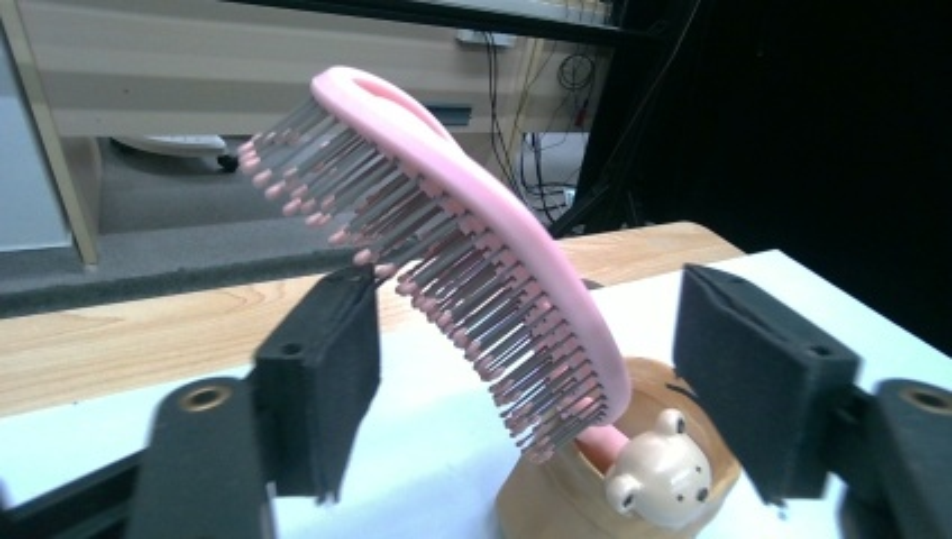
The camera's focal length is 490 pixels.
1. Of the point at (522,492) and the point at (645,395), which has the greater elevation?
the point at (645,395)
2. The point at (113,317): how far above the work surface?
0.0 inches
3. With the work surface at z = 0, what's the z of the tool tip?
5.5 inches
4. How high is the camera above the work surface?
7.9 inches
